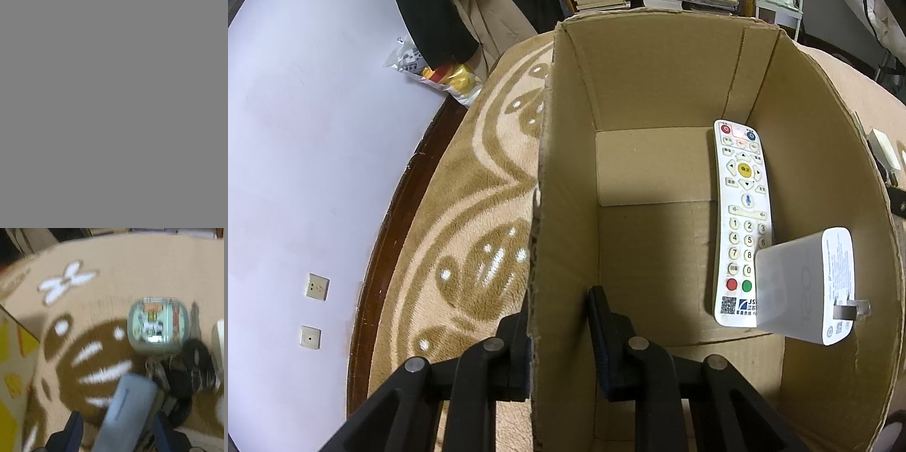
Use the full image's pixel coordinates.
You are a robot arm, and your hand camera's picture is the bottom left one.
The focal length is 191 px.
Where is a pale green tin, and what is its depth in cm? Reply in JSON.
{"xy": [159, 326], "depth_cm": 16.1}
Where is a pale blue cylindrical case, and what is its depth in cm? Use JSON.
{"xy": [119, 434], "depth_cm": 12.5}
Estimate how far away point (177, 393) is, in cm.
13.9
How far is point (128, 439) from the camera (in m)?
0.124
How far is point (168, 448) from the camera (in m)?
0.082
